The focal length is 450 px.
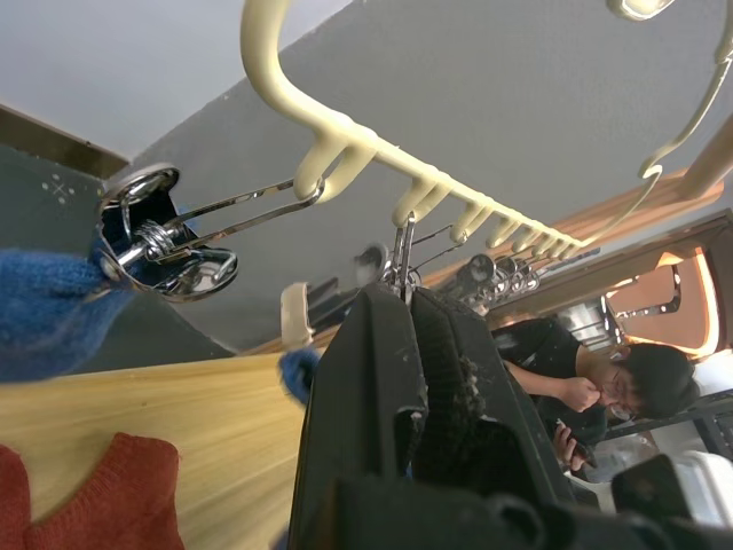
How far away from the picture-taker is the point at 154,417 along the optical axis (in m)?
0.36

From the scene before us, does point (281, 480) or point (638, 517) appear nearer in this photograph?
point (638, 517)

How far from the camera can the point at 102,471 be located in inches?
12.00

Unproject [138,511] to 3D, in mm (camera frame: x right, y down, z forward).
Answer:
(-158, 163, 306)

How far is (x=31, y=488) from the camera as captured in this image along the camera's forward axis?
0.27 meters

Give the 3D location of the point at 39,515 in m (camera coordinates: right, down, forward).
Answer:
(-0.200, 0.146, 0.271)

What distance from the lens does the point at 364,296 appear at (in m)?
0.08

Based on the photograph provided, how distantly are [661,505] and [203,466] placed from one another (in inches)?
12.79

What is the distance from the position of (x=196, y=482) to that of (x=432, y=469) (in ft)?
1.16

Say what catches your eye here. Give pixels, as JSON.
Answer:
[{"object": "clip", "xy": [401, 245]}]

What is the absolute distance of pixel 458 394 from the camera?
0.07m

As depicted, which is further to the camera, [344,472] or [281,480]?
[281,480]

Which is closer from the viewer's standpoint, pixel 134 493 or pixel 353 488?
pixel 353 488

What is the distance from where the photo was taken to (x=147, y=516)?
0.31 meters

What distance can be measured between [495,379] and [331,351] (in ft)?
0.09

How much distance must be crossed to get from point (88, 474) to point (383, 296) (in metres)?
0.32

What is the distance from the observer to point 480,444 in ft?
0.21

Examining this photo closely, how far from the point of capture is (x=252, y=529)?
374 millimetres
